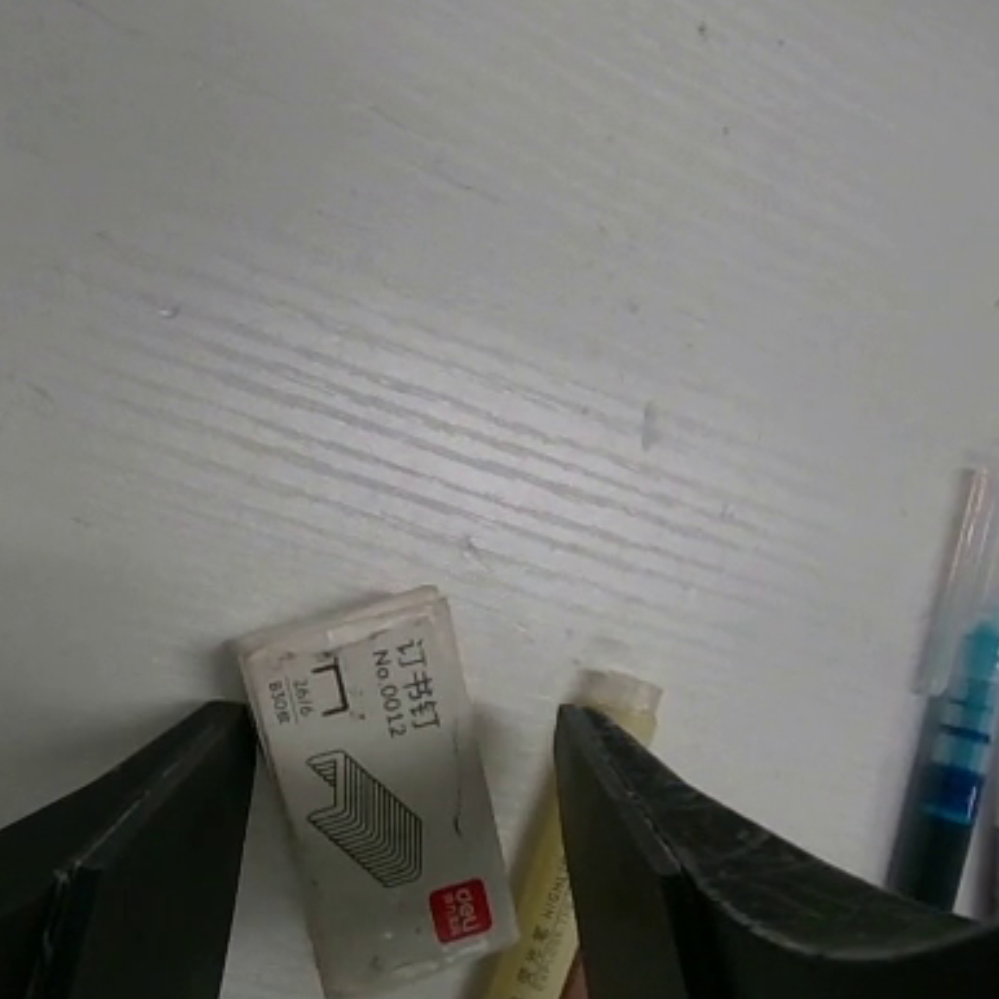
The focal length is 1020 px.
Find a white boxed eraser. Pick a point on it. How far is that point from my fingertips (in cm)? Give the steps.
Where the fingertips would meet: at (399, 725), depth: about 14.9 cm
White boxed eraser: at (361, 702), depth: about 14.2 cm
Forward = object depth - fingertip depth = 14.2 - 14.9 = -0.7 cm
Right of the fingertips: about -0.5 cm
Down from the fingertips: about -0.4 cm
Total distance = sqrt(forward^2 + right^2 + down^2) = sqrt((-0.7)^2 + (-0.5)^2 + (-0.4)^2) = 0.9 cm
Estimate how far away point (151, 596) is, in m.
0.148
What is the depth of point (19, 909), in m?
0.074
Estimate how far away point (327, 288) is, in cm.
15.2
